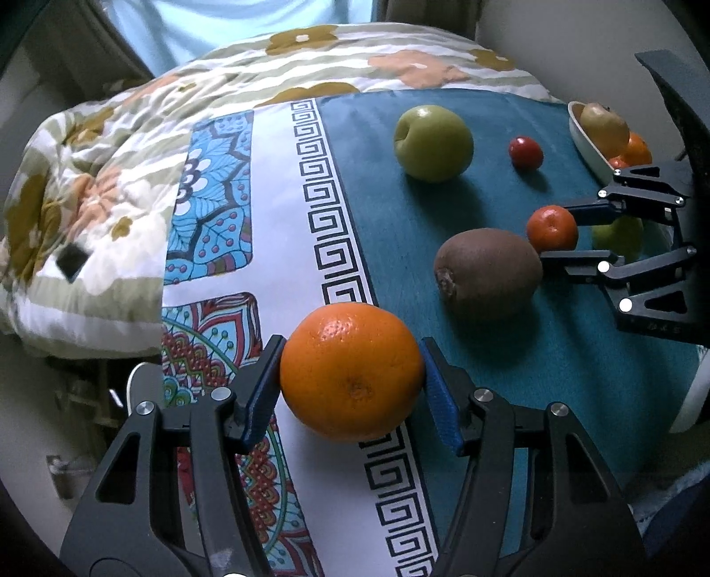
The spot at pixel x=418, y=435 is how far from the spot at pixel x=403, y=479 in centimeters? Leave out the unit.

2.5

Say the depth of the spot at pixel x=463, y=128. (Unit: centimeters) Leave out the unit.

15.1

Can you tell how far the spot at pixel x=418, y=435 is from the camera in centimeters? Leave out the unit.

11.7

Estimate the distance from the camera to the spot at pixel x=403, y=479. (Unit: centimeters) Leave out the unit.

10.7

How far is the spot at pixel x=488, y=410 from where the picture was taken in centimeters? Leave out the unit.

6.5

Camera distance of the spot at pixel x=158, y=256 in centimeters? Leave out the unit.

36.5

